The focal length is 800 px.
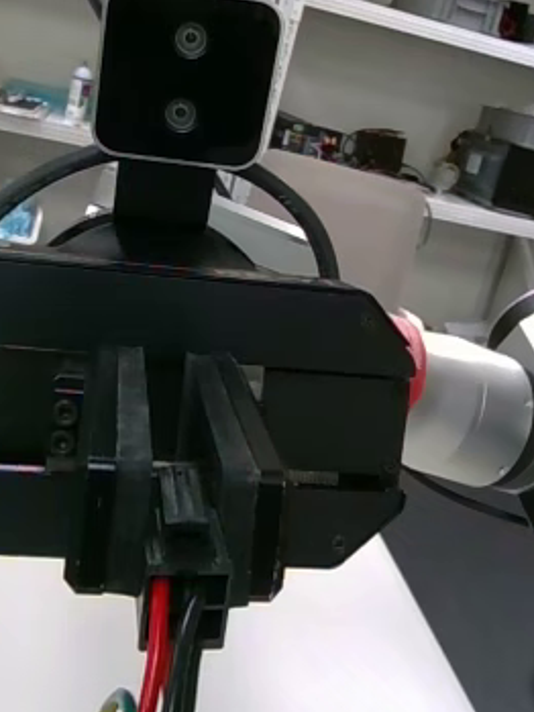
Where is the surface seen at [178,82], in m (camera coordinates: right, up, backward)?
(-0.022, 0.067, -0.189)

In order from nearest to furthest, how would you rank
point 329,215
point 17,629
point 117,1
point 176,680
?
point 176,680, point 117,1, point 17,629, point 329,215

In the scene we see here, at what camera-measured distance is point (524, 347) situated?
41.7 cm

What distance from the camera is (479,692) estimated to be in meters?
1.722

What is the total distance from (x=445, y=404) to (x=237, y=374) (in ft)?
0.750

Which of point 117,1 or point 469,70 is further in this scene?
point 469,70

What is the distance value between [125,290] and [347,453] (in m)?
0.064

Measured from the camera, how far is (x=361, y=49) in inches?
109.07

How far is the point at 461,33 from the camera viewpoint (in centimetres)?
248.1

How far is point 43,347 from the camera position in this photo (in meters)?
0.177

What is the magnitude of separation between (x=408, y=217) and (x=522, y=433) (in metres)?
1.617

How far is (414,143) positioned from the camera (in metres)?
2.946

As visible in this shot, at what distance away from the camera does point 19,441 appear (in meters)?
0.180

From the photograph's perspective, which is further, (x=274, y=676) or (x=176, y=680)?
(x=274, y=676)

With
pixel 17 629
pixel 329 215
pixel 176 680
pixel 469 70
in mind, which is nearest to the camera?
pixel 176 680

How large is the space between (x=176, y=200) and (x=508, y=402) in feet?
0.730

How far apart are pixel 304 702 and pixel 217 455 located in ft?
1.892

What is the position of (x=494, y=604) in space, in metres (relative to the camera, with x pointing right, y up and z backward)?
(0.541, -0.589, -2.019)

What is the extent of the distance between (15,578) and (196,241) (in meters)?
0.535

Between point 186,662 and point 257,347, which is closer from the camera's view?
point 186,662

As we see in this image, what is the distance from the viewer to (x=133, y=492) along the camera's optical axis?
0.112 meters

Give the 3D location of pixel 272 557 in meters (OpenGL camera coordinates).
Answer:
(0.001, -0.027, -0.115)

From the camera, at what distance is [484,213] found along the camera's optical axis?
2728 mm
